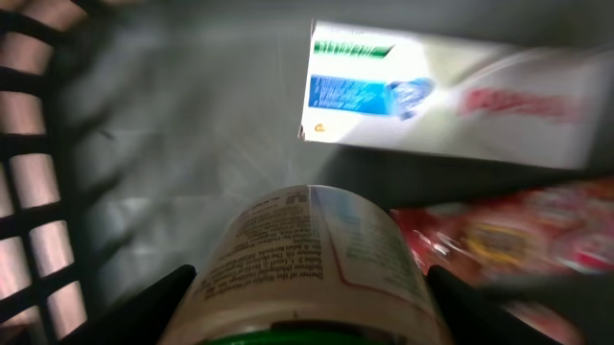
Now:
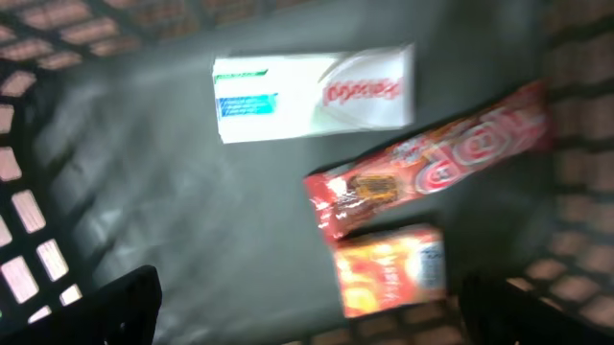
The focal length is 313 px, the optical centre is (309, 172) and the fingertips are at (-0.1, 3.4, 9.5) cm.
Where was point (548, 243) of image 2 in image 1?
out of view
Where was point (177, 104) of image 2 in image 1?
[247, 77]
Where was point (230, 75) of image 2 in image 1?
[335, 48]
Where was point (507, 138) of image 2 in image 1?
out of view
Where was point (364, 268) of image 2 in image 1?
out of view
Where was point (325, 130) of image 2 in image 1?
[450, 151]
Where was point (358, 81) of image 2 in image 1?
[516, 92]
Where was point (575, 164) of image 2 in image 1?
out of view
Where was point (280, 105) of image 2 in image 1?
[395, 105]
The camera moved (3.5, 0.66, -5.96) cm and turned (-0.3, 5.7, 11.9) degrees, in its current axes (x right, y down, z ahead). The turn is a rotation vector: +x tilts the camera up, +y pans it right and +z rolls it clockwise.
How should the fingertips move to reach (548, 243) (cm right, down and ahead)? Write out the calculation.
In image 1: out of view, so can't triangulate
Depth ≈ 23.9 cm
Right of the camera ≈ 18.5 cm
Down from the camera ≈ 5.5 cm
From the fingertips = (right, down, depth) - fingertips = (18.5, 5.5, 23.9) - (-0.1, 3.4, 9.5) = (18.6, 2.1, 14.4) cm
Between the fingers? no
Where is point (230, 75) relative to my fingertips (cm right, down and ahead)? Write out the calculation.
In image 1: (335, 48)
Lens distortion: small
With the camera's turn undone = (335, 48) rotated by (0.3, -5.7, -11.9) degrees = (278, 47)
Parallax in x = 278 - 230 = 48 px
Pixels from centre = 278 - 309 = -31 px
Depth = (focal length · move right - pixels from centre · move ahead) / parallax = (313 · 3.5 - (-31) · (-5.96)) / 48 = (1095.5 - 184.76) / 48 = 910.74 / 48 = 19.0 cm
Right of the camera = (x - centre x) · depth / focal length = (230 - 309) · 19.0 / 313 = -4.8 cm
Down from the camera = (y - centre y) · depth / focal length = (75 - 172) · 19.0 / 313 = -5.9 cm
From the fingertips = (right, down, depth) - fingertips = (-4.8, -5.9, 19.0) - (-0.1, 3.4, 9.5) = (-4.7, -9.3, 9.5) cm
Between the fingers? no
